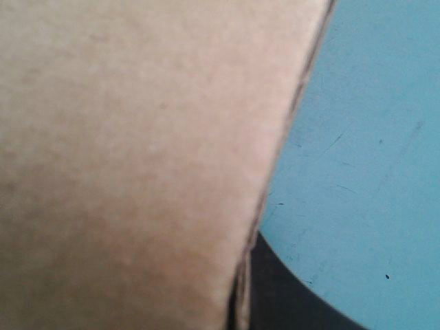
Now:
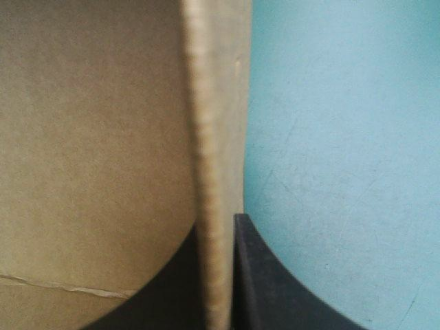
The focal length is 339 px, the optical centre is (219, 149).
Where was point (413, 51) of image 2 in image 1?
out of view
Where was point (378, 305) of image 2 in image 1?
[311, 124]
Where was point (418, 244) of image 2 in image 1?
[358, 82]
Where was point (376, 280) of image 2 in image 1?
[314, 105]
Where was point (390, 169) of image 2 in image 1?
[352, 16]
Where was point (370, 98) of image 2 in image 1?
out of view
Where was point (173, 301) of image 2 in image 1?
on the gripper
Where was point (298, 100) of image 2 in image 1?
out of view
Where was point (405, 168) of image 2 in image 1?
[365, 17]
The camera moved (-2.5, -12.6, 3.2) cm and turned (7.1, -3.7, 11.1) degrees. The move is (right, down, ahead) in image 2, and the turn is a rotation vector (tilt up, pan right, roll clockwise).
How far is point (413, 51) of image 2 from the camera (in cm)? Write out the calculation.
Same point in image 1: out of view, so can't triangulate
Estimated depth: about 32.3 cm
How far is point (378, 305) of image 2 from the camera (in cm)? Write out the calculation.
Same point in image 1: (311, 124)
Lens distortion: small
Without the rotation = (311, 124) rotated by (-7.1, 3.7, -11.1) degrees = (332, 146)
Shift in y = 146 - 305 = -159 px
Pixels from centre = 146 - 149 = -3 px
Depth = (focal length * move down - pixels from centre * move ahead) / shift = (339 * (-12.6) - (-3) * 3.2) / (-159) = (-4271.4 - (-9.6)) / (-159) = -4261.8 / (-159) = 26.8 cm
